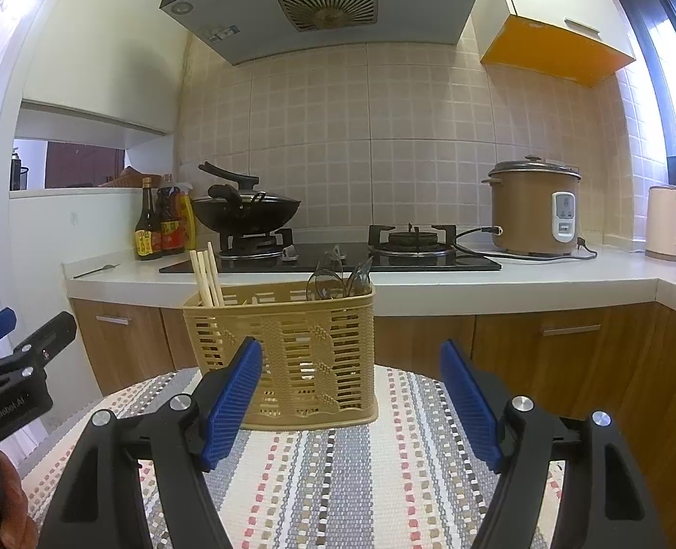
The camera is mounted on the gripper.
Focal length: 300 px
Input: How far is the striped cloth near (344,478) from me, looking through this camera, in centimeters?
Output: 22.1
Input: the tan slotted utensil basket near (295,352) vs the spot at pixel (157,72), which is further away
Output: spot at pixel (157,72)
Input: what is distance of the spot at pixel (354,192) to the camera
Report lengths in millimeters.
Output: 1005
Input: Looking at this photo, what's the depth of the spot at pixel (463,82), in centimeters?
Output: 85.3
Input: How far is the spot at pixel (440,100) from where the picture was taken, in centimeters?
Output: 88.6
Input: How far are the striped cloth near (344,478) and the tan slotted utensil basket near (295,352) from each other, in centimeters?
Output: 12.6
